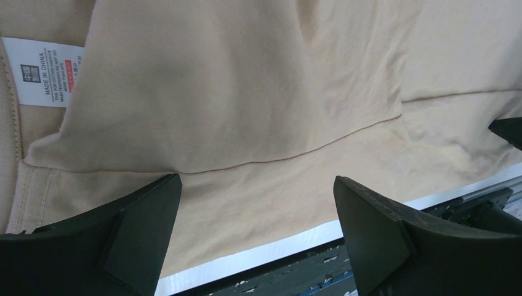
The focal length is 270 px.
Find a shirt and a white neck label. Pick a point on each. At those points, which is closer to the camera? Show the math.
Shirt: at (246, 92), depth ≈ 14.6 cm
White neck label: at (46, 74), depth ≈ 10.4 cm
Depths: 10.4 < 14.6
Closer: white neck label
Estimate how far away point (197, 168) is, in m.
0.15
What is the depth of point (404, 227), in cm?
8.0
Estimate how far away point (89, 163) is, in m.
0.12
